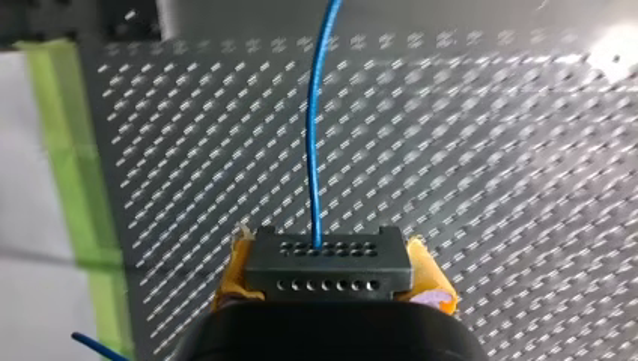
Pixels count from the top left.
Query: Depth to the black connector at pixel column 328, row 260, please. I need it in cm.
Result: 11.6
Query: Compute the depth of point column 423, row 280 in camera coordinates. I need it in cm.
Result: 11.9
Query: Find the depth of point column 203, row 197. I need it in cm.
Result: 39.4
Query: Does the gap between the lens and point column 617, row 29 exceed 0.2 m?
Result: Yes
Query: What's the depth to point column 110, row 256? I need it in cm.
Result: 43.5
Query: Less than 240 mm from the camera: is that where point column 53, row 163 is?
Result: No
